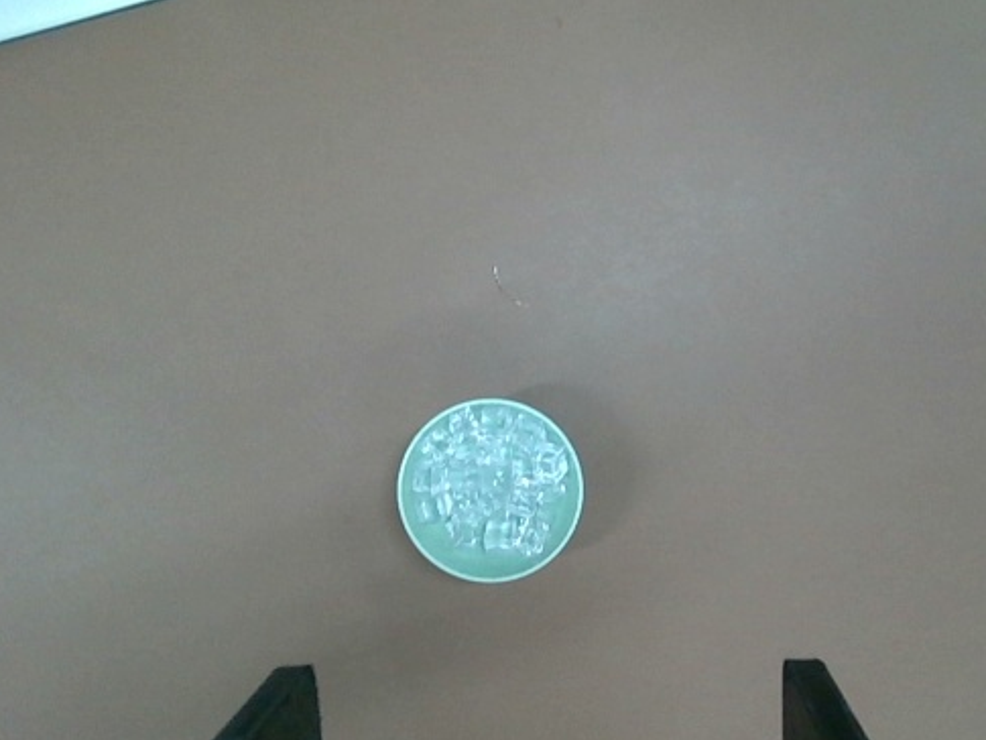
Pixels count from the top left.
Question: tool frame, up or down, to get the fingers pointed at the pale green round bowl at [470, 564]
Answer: down

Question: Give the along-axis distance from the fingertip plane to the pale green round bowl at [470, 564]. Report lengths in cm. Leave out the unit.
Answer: 41

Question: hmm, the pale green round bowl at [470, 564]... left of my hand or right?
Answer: left

